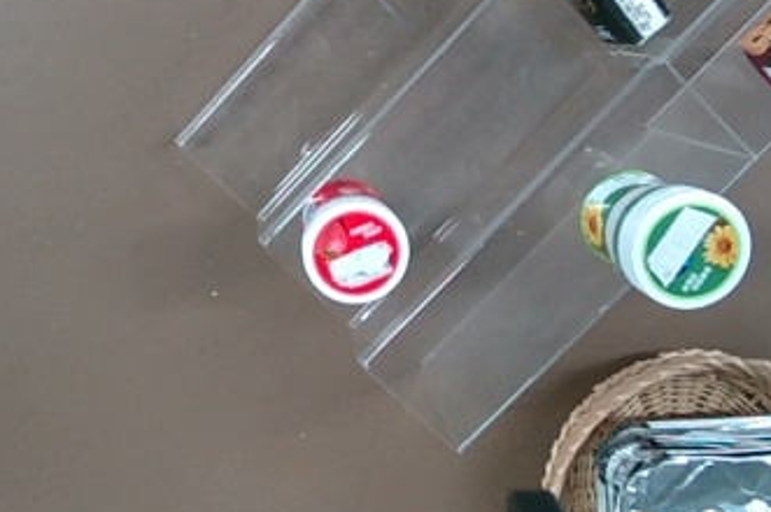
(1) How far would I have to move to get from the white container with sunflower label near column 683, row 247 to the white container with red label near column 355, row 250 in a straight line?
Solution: 14.3 centimetres
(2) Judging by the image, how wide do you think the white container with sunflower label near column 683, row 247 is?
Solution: 4.6 centimetres
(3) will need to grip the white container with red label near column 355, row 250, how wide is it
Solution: 4.9 centimetres
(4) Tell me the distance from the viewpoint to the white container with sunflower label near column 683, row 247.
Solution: 38.7 centimetres
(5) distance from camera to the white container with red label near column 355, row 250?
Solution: 43.5 centimetres
